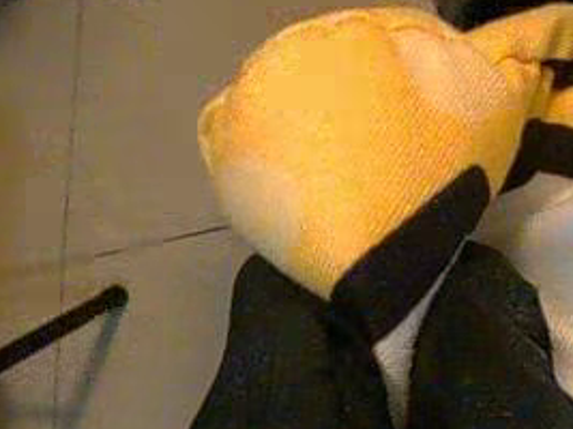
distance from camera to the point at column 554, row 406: 65mm
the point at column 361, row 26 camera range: 81mm
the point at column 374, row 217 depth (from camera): 73mm
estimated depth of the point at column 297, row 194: 73mm
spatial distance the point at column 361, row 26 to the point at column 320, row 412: 36mm
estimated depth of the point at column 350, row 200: 73mm
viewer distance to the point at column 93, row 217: 982mm
